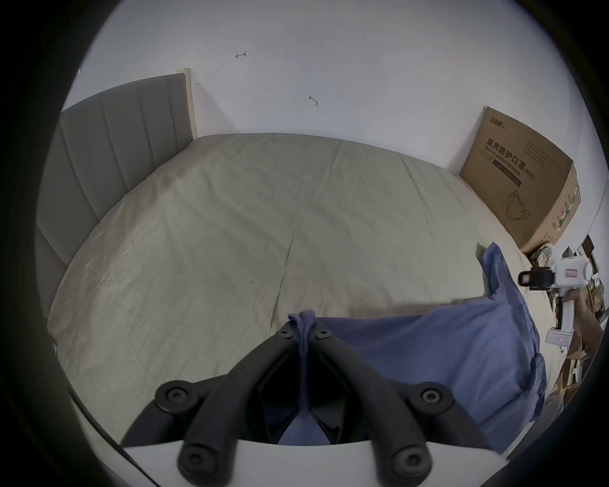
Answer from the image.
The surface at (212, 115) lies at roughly 0.659 metres from the camera.
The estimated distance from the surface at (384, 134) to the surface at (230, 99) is 0.748 metres.
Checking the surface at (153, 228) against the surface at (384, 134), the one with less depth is the surface at (153, 228).
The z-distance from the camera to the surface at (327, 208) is 0.349 metres.
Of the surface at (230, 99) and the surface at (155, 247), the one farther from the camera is the surface at (230, 99).
